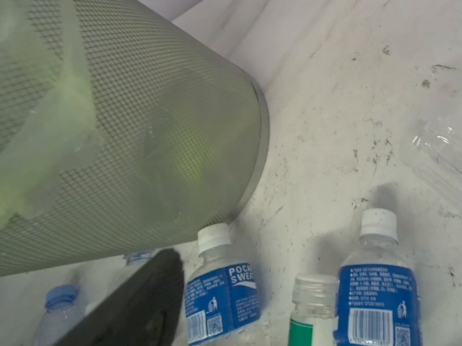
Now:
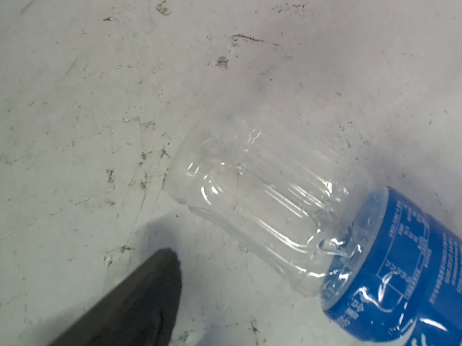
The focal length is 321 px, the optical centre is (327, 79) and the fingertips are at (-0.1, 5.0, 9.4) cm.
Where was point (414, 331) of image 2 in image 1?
out of view
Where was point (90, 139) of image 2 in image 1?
[344, 130]
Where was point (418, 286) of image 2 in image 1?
out of view
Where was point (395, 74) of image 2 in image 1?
out of view
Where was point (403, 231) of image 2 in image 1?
out of view
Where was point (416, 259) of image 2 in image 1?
out of view
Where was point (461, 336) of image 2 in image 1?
out of view
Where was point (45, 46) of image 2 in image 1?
[321, 76]
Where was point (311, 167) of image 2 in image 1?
out of view
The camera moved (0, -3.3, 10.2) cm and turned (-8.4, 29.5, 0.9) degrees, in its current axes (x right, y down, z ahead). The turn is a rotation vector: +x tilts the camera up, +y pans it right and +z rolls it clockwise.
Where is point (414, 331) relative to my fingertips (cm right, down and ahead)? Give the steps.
In image 1: out of view, so can't triangulate
Depth ≈ 13.7 cm
Right of the camera ≈ 3.7 cm
Down from the camera ≈ 10.1 cm
From the fingertips = (right, down, depth) − fingertips = (3.7, 10.1, 13.7) − (-0.1, 5.0, 9.4) = (3.8, 5.1, 4.3) cm
Between the fingers? no
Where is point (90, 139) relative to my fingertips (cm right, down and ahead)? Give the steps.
In image 1: (344, 130)
Lens distortion: small
With the camera's turn undone = (344, 130) rotated by (8.4, -29.5, -0.9) degrees = (168, 86)
Disparity in x = 168 − 90 = 78 px
Pixels from centre = 168 − 327 = -159 px
Depth = (focal length × move right − pixels from centre × move ahead) ÷ disparity = (321 × 0 − (-159) × 10.2) ÷ 78 = (0 − (-1621.8)) ÷ 78 = 1621.8 ÷ 78 = 20.8 cm
Right of the camera ≈ -15.4 cm
Down from the camera ≈ 3.6 cm
From the fingertips = (right, down, depth) − fingertips = (-15.4, 3.6, 20.8) − (-0.1, 5.0, 9.4) = (-15.3, -1.4, 11.4) cm
Between the fingers? no
